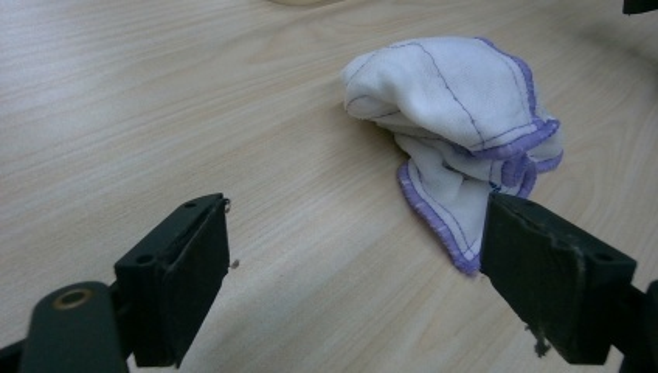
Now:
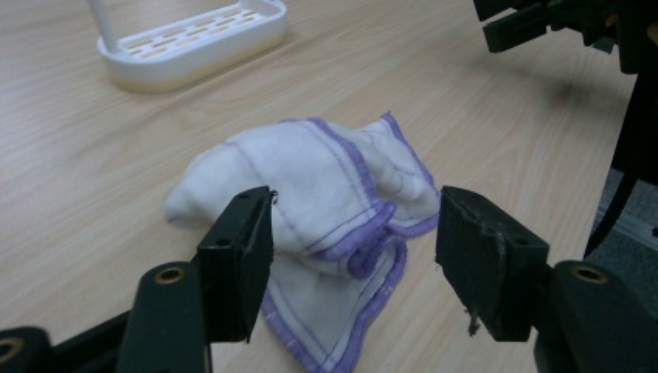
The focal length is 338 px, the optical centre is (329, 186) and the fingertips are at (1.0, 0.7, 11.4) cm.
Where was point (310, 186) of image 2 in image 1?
[487, 91]
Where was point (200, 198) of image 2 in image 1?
[394, 79]
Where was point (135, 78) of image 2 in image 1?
out of view
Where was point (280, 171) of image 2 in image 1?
[461, 73]
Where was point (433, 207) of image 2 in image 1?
[556, 150]
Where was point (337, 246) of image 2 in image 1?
[511, 145]
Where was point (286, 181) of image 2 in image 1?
[466, 82]
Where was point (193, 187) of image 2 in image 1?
[387, 69]
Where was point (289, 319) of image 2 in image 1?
[438, 209]
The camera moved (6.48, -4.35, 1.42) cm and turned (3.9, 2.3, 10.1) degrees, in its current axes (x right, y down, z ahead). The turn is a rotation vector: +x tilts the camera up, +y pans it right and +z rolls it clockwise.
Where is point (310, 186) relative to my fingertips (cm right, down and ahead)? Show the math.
In image 1: (487, 91)
Lens distortion: small
With the camera's turn undone = (487, 91) rotated by (-3.9, -2.3, -10.1) degrees = (452, 93)
Parallax in x = 452 - 310 = 142 px
Pixels from centre = 452 - 329 = 123 px
Depth = (focal length · move right - pixels from centre · move ahead) / parallax = (338 · 6.48 - 123 · 1.42) / 142 = (2190.24 - 174.66) / 142 = 2015.58 / 142 = 14.2 cm
Right of the camera = (x - centre x) · depth / focal length = (310 - 329) · 14.2 / 338 = -0.8 cm
Down from the camera = (y - centre y) · depth / focal length = (186 - 186) · 14.2 / 338 = 0.0 cm
From the fingertips = (right, down, depth) - fingertips = (-0.8, 0.0, 14.2) - (1.0, 0.7, 11.4) = (-1.8, -0.7, 2.8) cm
Would closing now pinch that exact spot? no
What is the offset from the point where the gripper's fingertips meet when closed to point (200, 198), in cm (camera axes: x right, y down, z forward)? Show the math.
In image 1: (394, 79)
Lens distortion: small
With the camera's turn undone = (394, 79) rotated by (-3.9, -2.3, -10.1) degrees = (362, 96)
Parallax in x = 362 - 200 = 162 px
Pixels from centre = 362 - 329 = 33 px
Depth = (focal length · move right - pixels from centre · move ahead) / parallax = (338 · 6.48 - 33 · 1.42) / 162 = (2190.24 - 46.86) / 162 = 2143.38 / 162 = 13.2 cm
Right of the camera = (x - centre x) · depth / focal length = (200 - 329) · 13.2 / 338 = -5.0 cm
Down from the camera = (y - centre y) · depth / focal length = (198 - 186) · 13.2 / 338 = 0.5 cm
From the fingertips = (right, down, depth) - fingertips = (-5.0, 0.5, 13.2) - (1.0, 0.7, 11.4) = (-6.0, -0.2, 1.8) cm
Would closing now pinch that exact spot? no
